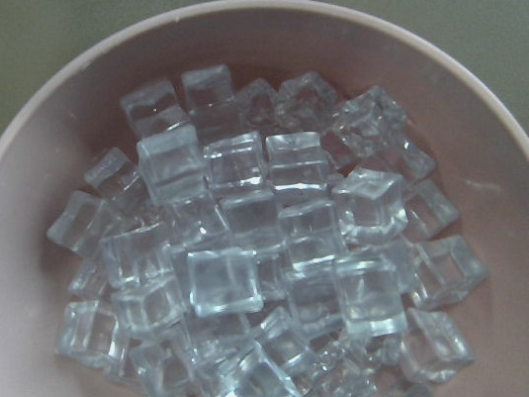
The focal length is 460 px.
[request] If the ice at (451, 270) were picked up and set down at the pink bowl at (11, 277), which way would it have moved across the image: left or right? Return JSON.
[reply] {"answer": "left"}
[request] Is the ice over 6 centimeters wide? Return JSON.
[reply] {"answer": false}
